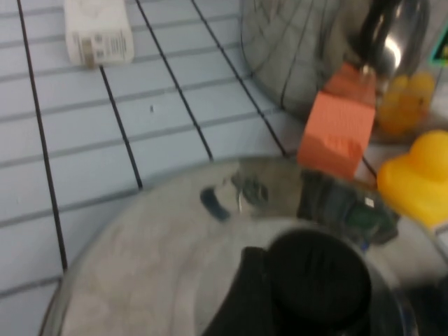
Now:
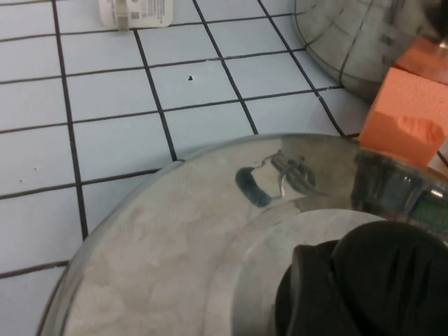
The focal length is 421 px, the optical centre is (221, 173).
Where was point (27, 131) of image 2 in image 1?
[9, 168]
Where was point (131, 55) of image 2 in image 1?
[98, 89]
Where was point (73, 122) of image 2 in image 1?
[49, 158]
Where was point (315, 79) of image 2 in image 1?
[261, 103]
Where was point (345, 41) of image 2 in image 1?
[283, 70]
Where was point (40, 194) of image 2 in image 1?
[23, 223]
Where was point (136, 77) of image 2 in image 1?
[104, 111]
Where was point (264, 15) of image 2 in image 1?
[216, 46]
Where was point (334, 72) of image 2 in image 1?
[276, 97]
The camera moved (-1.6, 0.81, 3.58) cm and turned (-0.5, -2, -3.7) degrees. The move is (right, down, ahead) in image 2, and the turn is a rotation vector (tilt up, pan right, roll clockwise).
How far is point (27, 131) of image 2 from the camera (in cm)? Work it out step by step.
In image 1: (9, 168)
Lens distortion: small
Corrected for the turn = (9, 168) rotated by (0.5, 2, 3.7) degrees = (28, 151)
Shift in y = 151 − 131 = 20 px
Pixels from centre = 151 − 173 = -22 px
Depth = (focal length × move down − pixels from centre × move ahead) ÷ shift = (421 × 0.81 − (-22) × 3.58) ÷ 20 = (341.01 − (-78.76)) ÷ 20 = 419.77 ÷ 20 = 21.0 cm
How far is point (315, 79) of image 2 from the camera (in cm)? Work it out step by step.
In image 1: (261, 103)
Lens distortion: small
Corrected for the turn = (261, 103) rotated by (0.5, 2, 3.7) degrees = (281, 102)
Shift in x = 281 − 315 = -34 px
Pixels from centre = 281 − 221 = 60 px
Depth = (focal length × move right − pixels from centre × move ahead) ÷ shift = (421 × (-1.6) − 60 × 3.58) ÷ (-34) = (-673.6 − 214.8) ÷ (-34) = -888.4 ÷ (-34) = 26.1 cm
